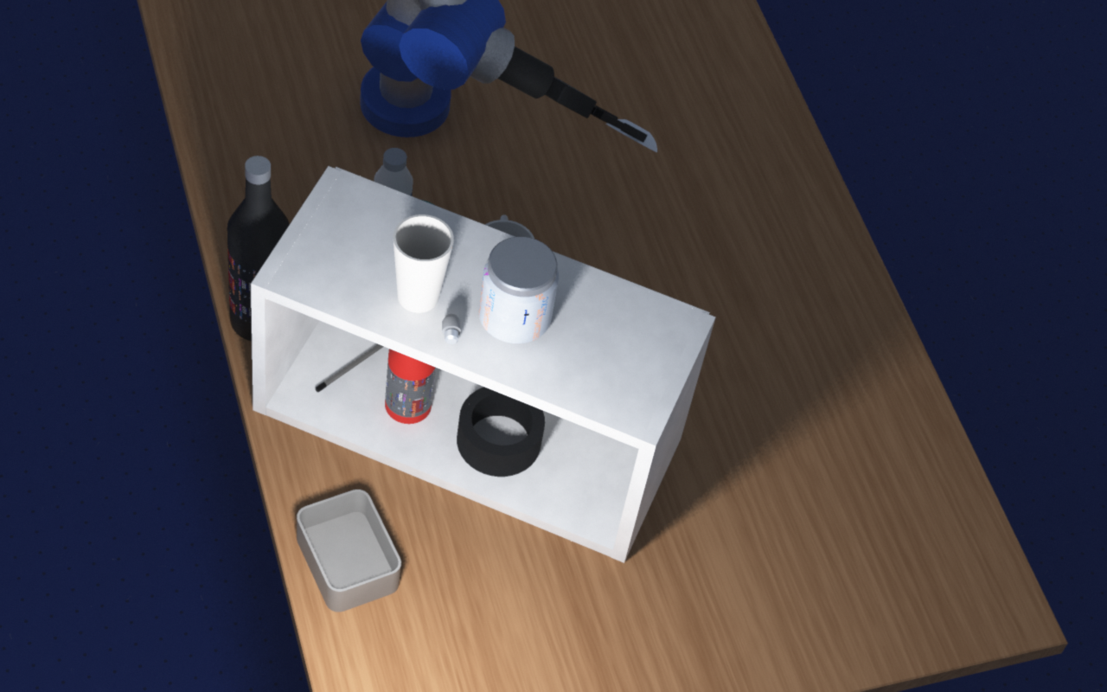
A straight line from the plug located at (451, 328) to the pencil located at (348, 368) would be 1 ft long.
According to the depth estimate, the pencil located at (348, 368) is 8 ft from the camera.
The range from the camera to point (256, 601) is 11 ft.
